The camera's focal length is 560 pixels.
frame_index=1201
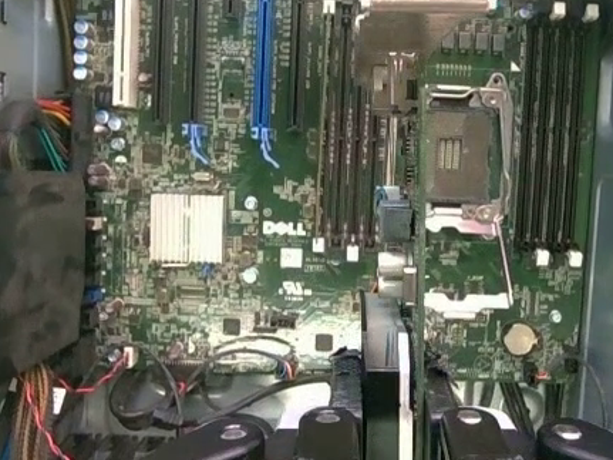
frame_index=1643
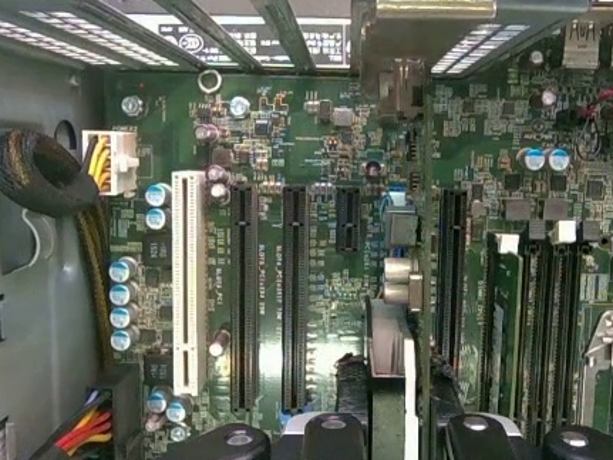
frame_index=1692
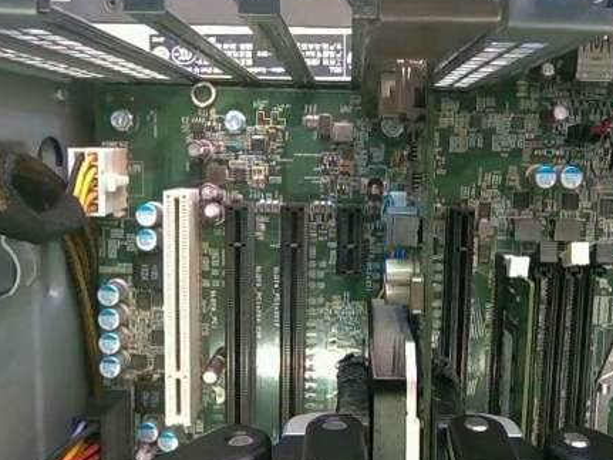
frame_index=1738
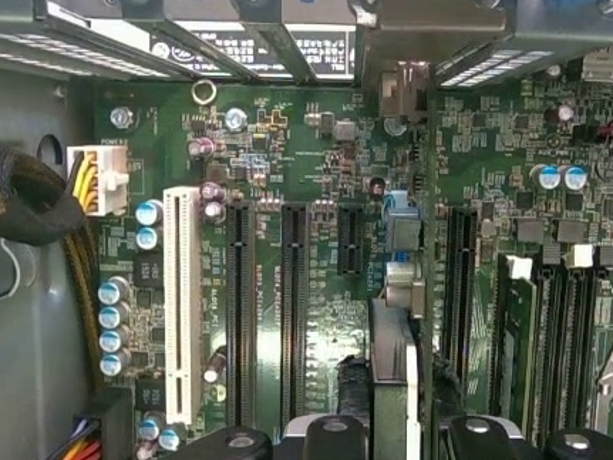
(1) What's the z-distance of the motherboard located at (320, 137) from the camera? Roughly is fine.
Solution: 21 centimetres
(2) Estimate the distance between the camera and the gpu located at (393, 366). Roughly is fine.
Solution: 14 centimetres
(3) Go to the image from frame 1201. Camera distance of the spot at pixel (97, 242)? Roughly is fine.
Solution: 36 centimetres
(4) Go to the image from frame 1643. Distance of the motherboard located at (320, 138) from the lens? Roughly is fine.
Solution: 22 centimetres
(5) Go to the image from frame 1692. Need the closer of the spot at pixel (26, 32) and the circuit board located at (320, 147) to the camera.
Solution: the spot at pixel (26, 32)
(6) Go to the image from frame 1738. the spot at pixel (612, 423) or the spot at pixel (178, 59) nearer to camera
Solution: the spot at pixel (178, 59)
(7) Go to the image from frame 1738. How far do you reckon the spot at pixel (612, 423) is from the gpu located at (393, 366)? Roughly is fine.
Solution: 13 centimetres
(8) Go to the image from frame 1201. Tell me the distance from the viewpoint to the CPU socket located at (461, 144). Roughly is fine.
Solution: 33 centimetres
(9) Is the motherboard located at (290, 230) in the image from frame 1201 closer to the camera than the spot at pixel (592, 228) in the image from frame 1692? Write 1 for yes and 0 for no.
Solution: 0
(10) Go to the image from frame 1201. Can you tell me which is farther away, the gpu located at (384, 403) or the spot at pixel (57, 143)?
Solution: the spot at pixel (57, 143)
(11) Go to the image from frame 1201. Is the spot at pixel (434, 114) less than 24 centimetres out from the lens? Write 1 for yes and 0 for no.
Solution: 0
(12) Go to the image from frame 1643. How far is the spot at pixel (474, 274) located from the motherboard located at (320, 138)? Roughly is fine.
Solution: 8 centimetres
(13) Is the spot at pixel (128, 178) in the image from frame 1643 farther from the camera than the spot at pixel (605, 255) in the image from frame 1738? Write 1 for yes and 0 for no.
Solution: 1
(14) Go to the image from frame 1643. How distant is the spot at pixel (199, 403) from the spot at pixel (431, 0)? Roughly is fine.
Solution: 19 centimetres
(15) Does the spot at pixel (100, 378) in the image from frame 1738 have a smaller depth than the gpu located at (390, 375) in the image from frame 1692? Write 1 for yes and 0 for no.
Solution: 0
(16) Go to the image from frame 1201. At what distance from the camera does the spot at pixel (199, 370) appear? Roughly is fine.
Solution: 36 centimetres
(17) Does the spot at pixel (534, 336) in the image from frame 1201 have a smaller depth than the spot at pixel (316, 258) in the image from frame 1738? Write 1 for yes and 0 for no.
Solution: 0
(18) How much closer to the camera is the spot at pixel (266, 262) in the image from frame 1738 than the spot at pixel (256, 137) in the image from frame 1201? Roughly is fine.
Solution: 12 centimetres
